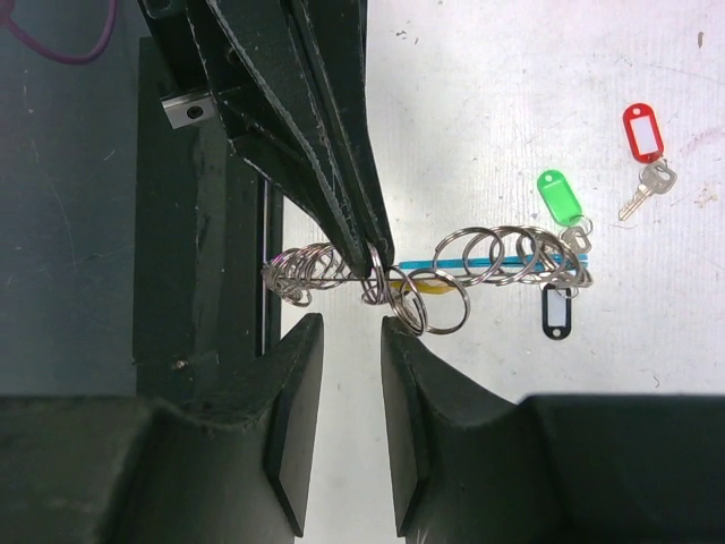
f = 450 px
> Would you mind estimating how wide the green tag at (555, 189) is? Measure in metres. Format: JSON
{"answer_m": 0.022}
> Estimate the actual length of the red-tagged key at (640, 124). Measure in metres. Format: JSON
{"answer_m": 0.048}
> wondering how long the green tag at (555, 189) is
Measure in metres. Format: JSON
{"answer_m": 0.048}
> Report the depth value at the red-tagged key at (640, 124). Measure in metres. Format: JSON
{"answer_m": 0.354}
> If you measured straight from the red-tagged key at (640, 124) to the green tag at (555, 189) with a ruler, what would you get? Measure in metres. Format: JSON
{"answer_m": 0.083}
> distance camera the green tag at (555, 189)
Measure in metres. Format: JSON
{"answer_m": 0.364}
